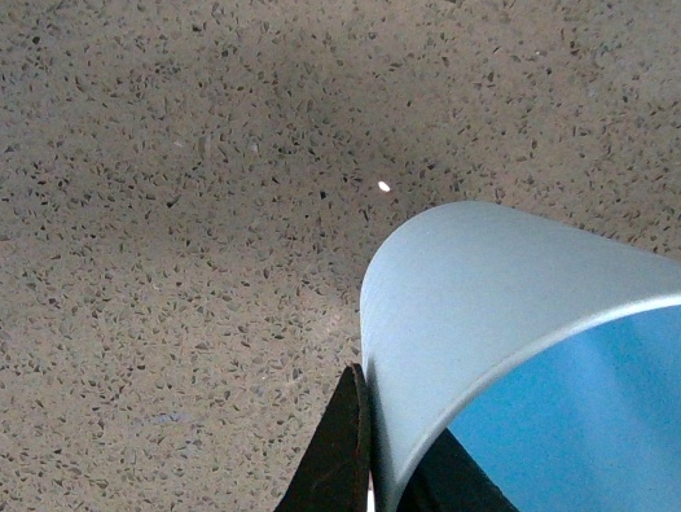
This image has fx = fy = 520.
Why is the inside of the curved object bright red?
The inside of the curved object is actually blue, not red.
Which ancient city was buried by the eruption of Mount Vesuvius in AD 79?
Pompeii
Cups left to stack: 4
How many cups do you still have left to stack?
4 cups
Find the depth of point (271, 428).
18.5 cm
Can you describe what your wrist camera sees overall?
I see a grey-brown surface covered in small dark flecks. A curved, hollow object with a pale outside and a blue inside fills the lower right, with dark pointed shapes on both sides of its edge at the bottom.
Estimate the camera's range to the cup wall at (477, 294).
8.5 cm
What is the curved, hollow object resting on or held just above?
A speckled surface
